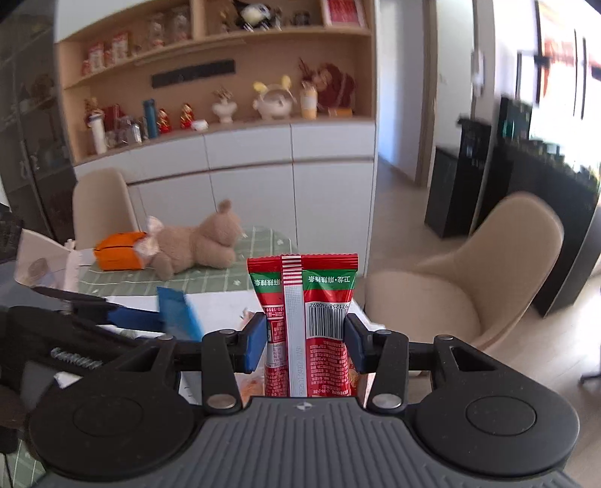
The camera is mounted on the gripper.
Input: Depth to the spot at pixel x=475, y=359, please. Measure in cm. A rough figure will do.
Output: Approximately 7 cm.
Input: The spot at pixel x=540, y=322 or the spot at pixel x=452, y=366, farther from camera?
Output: The spot at pixel x=540, y=322 is farther.
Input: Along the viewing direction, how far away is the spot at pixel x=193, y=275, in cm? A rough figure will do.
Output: 60 cm, roughly.
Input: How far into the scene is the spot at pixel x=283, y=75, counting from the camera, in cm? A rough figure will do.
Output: It's roughly 129 cm from the lens.
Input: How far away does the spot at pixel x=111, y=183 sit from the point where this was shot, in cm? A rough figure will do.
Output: About 116 cm from the camera.
